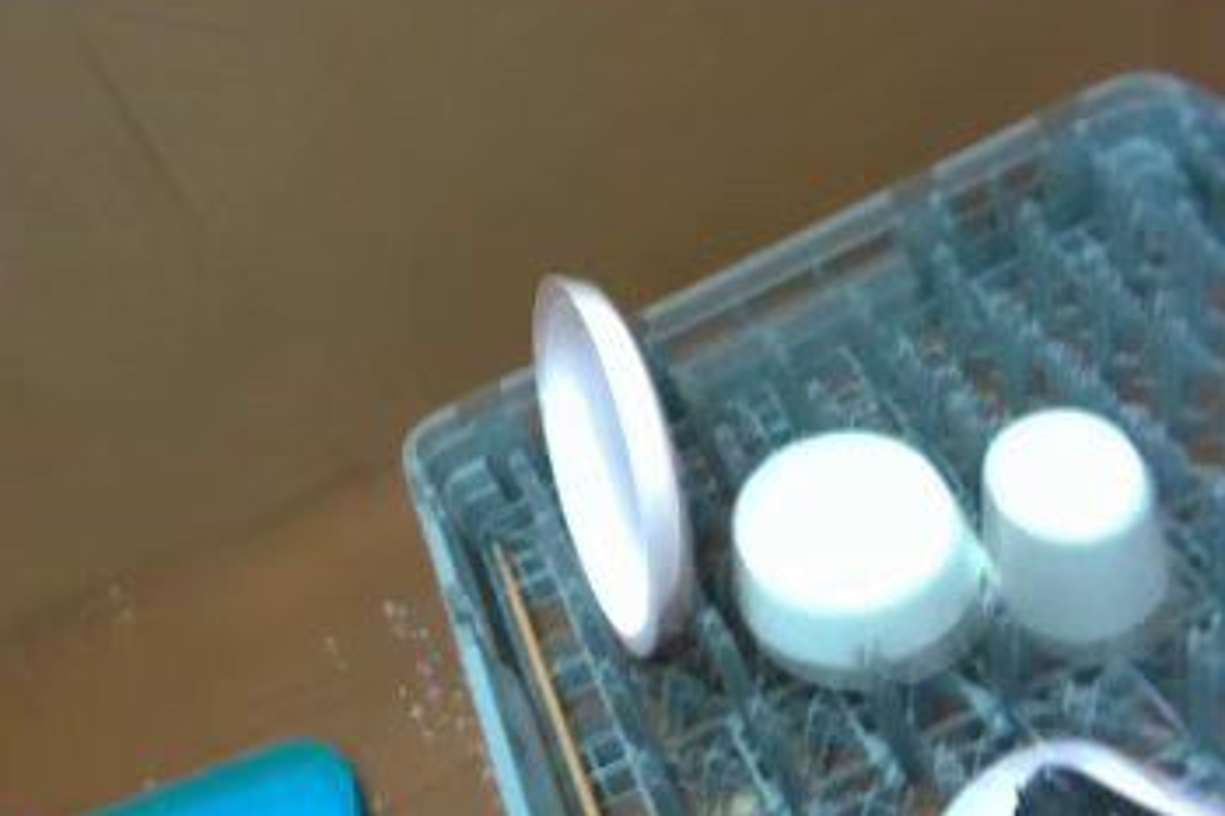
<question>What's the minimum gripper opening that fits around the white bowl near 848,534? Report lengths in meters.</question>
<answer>0.106m</answer>
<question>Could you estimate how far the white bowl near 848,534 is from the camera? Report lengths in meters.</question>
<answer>0.511m</answer>
